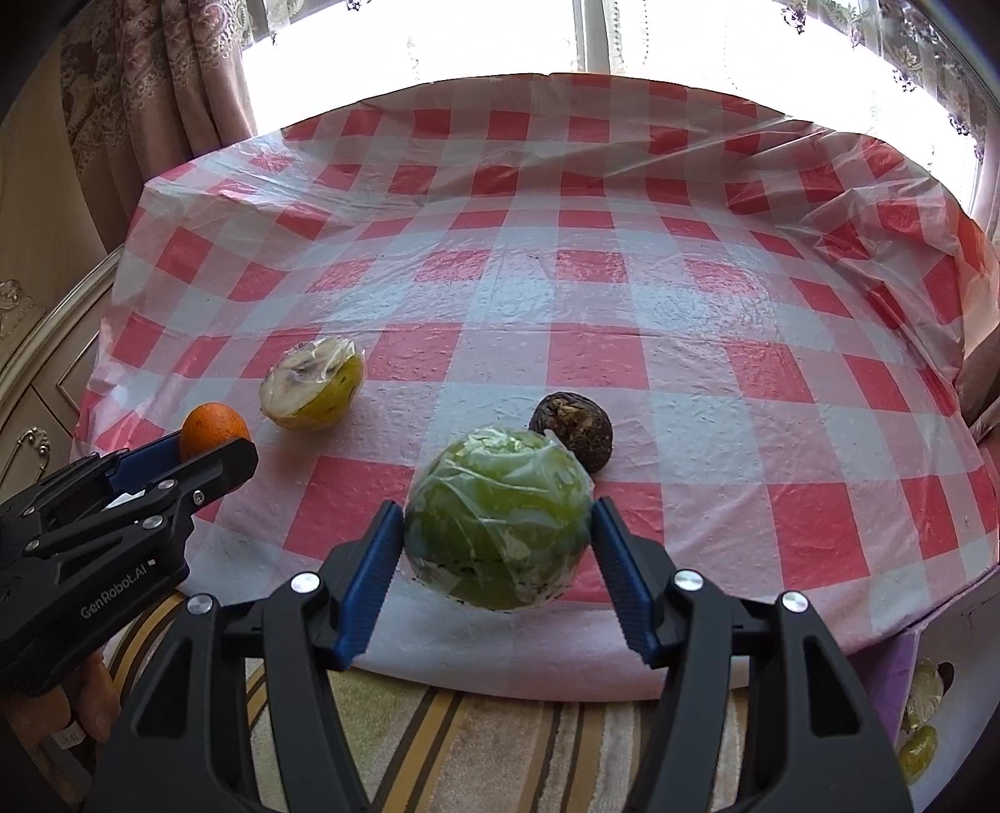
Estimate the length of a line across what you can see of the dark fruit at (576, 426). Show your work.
Actual size: about 3.9 cm
Edge pixels: (542, 400), (611, 452)
Size in pixels = sqrt((611 - 542)^2 + (452 - 400)^2) = 86 px
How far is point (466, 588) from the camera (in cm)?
9.8
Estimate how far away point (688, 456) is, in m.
0.17
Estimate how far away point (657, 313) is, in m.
0.24
